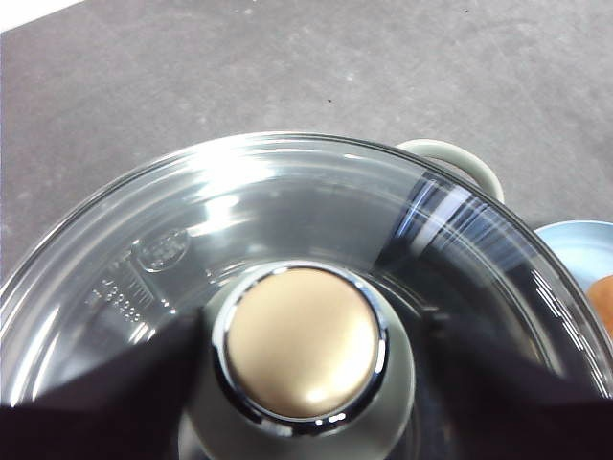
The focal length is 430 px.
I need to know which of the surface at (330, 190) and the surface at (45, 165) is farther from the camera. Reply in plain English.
It would be the surface at (45, 165).

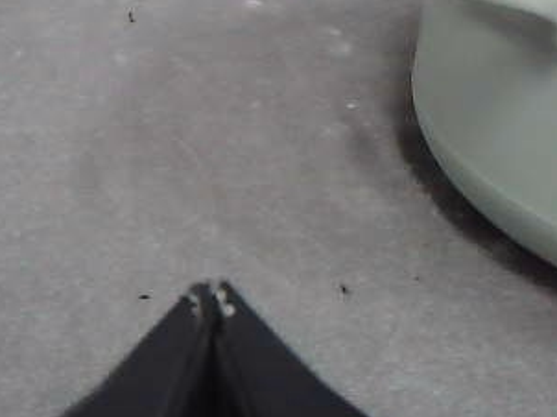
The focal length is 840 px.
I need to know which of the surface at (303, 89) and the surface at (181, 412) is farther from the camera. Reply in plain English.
It would be the surface at (303, 89).

